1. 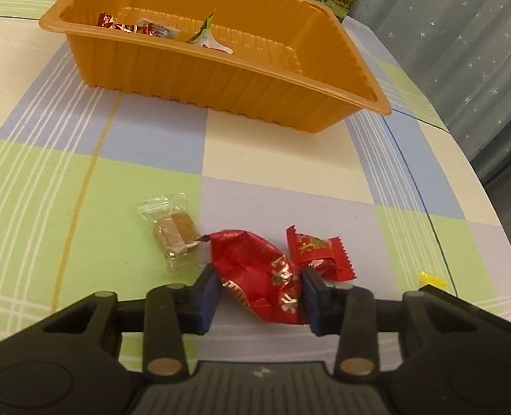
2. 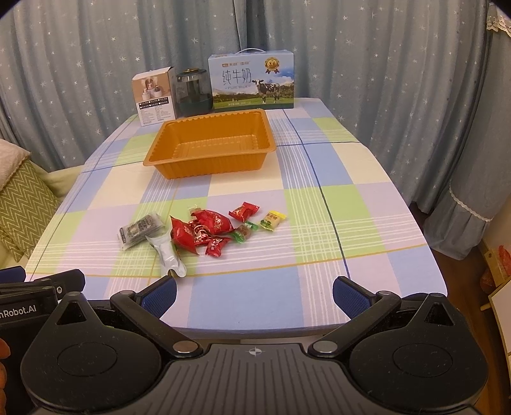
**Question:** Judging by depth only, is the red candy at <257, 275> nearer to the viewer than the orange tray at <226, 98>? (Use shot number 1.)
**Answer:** yes

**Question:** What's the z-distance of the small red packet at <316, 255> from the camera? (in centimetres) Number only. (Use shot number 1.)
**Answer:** 19.1

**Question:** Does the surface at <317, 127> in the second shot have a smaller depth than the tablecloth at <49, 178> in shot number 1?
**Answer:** no

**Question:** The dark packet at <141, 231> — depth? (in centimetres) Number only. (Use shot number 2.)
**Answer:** 37.3

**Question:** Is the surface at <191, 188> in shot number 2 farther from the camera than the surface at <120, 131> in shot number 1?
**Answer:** yes

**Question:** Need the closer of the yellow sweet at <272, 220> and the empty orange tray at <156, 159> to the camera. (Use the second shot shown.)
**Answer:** yellow sweet

